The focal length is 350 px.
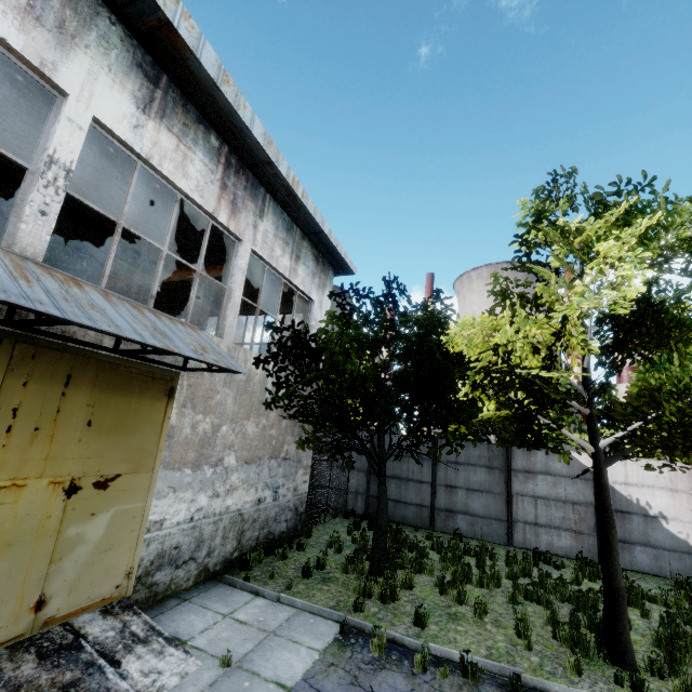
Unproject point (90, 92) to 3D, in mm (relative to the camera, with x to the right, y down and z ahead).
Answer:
(-4039, -4005, 5465)

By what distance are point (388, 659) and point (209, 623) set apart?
3204 mm

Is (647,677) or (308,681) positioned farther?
(647,677)

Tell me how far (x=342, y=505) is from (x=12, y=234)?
14.9m

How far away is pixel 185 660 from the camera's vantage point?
5141 millimetres

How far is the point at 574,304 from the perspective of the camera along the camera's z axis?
630 centimetres

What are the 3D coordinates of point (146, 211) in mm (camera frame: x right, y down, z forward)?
(-6694, -4517, 11609)

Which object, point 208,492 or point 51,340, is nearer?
point 51,340

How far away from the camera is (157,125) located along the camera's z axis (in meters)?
6.57

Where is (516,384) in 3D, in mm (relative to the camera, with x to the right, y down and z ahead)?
(3824, 862, 7770)

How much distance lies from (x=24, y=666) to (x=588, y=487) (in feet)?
50.9

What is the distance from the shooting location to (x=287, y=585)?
780cm

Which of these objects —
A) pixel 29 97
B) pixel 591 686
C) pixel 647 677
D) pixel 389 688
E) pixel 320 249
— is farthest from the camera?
pixel 320 249

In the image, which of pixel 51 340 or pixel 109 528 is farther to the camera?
pixel 109 528

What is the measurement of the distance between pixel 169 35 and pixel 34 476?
7603 mm

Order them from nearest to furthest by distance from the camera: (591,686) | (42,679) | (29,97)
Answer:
(42,679)
(591,686)
(29,97)

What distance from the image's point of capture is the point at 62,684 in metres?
4.26

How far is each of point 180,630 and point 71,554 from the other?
2.26m

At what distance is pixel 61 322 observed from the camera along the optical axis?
13.1 ft

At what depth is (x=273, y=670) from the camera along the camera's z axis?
518 centimetres

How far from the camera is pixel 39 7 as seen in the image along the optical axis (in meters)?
4.84

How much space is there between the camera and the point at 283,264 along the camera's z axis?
34.8 feet

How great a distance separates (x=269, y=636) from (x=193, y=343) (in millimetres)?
5267
